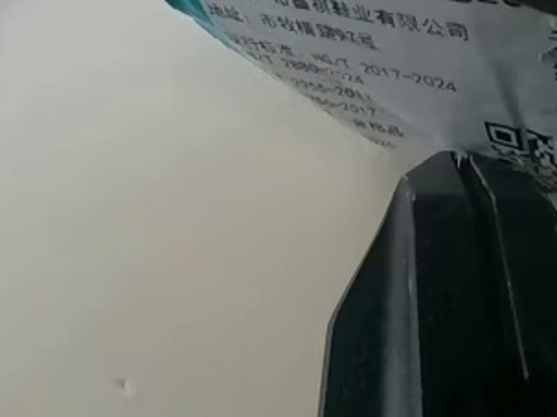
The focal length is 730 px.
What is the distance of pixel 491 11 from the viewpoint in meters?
0.067

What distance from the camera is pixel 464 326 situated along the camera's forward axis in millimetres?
63

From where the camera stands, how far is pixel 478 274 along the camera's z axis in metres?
0.069

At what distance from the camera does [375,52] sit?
0.085m

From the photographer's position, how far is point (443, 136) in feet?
0.306

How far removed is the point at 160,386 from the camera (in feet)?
0.392

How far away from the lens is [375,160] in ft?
0.397

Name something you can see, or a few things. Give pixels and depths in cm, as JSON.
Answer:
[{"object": "white label", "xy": [548, 96], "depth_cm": 7.3}]
